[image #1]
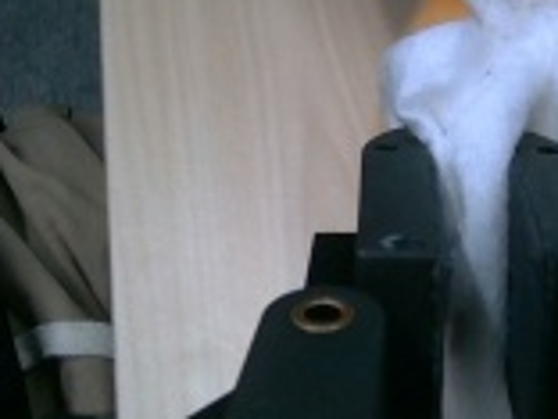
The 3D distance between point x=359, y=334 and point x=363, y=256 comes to 0.4 in.
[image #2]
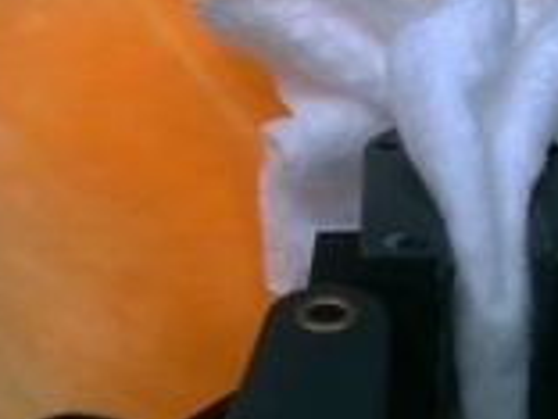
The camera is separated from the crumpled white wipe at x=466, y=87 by 3.5 in.
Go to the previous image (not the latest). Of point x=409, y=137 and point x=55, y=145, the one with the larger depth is point x=55, y=145.
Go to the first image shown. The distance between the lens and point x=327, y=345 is 2.6 in.
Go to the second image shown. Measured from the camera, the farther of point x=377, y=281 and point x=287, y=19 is point x=287, y=19.
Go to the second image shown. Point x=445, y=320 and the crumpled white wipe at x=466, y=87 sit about 1.1 in from each other.
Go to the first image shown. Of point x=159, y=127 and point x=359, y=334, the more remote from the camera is point x=159, y=127.
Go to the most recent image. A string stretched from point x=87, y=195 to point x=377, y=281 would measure 2.0 in.
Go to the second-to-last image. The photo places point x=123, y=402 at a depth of 8.9 in.
